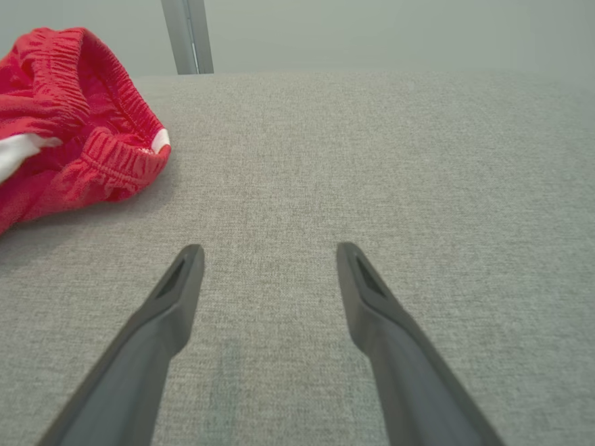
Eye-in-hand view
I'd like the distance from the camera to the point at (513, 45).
24.9 in
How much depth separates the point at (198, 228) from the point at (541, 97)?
5.4 in
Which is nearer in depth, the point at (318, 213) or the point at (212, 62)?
the point at (318, 213)
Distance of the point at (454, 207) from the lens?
7.6 in
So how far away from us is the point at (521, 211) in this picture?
7.7 in
